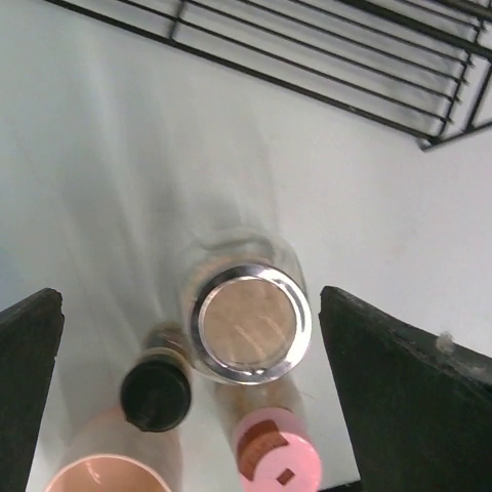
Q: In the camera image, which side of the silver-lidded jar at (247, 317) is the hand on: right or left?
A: left
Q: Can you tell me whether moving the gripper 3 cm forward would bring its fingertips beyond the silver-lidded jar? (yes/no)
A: no
